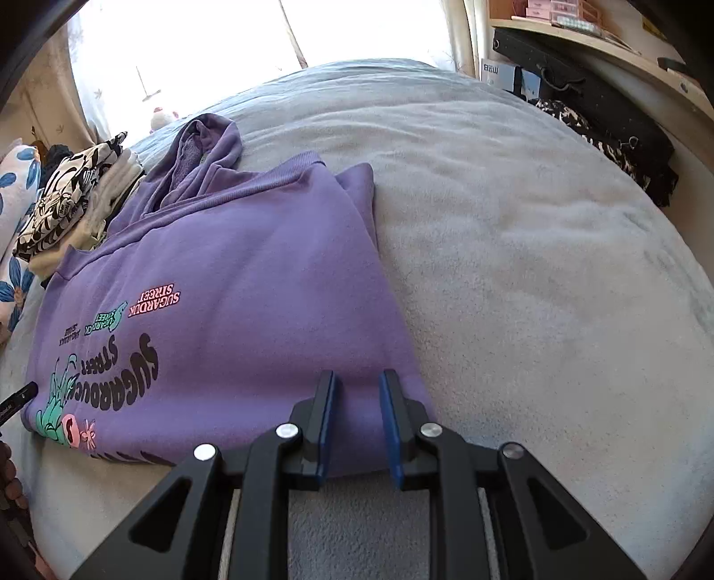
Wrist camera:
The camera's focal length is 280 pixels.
Out of the point at (144, 186) and the point at (586, 319), the one further from the camera is the point at (144, 186).
The point at (242, 235) sits 179 millimeters from the camera.
The distance from the camera to the point at (532, 467) is 55 millimeters.
In this photo, of the point at (424, 424) and the point at (223, 357), the more distant one is the point at (223, 357).
The camera is separated from the point at (566, 470) by 87 millimeters.
The direct distance between the point at (586, 319) and the point at (532, 467) works out to 131 millimeters.
